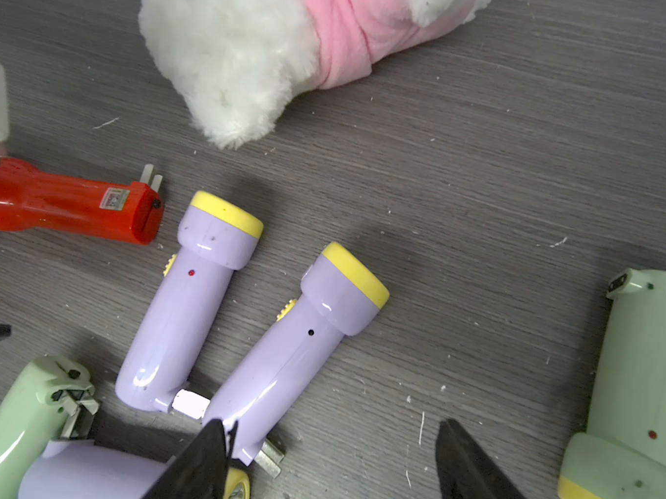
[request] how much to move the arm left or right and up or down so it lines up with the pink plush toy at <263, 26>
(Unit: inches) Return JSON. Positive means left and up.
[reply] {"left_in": 1.5, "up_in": 4.2}
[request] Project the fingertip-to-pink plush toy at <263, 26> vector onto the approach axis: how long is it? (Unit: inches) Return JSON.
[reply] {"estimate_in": 4.9}
